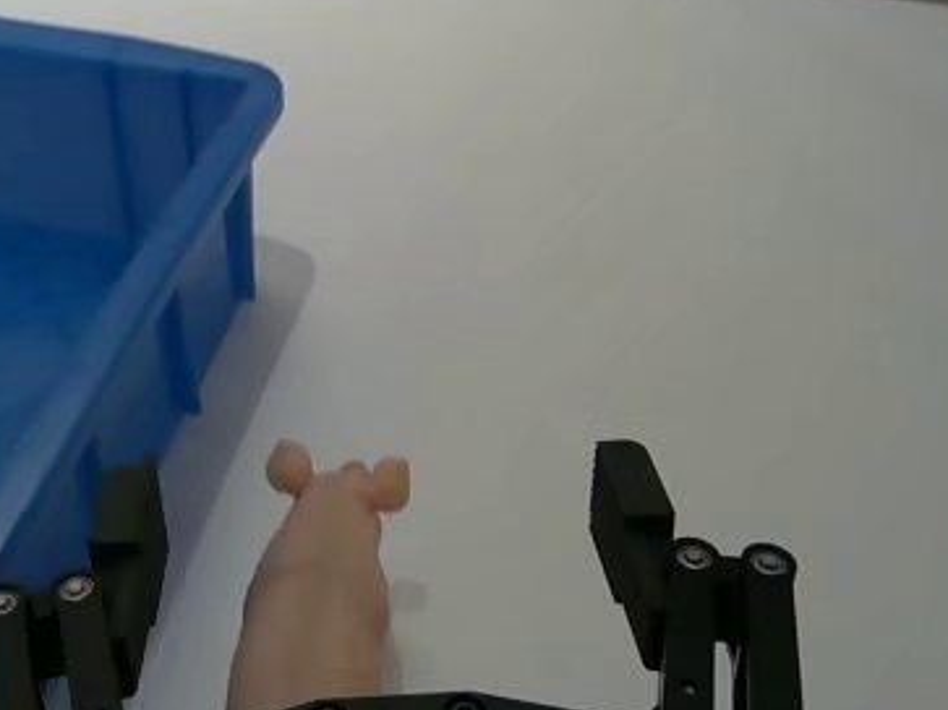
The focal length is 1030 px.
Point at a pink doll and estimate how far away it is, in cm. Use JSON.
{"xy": [314, 612], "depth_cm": 18.9}
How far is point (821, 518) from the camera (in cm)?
26.6
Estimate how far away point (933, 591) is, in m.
0.250
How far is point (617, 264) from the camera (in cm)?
34.0
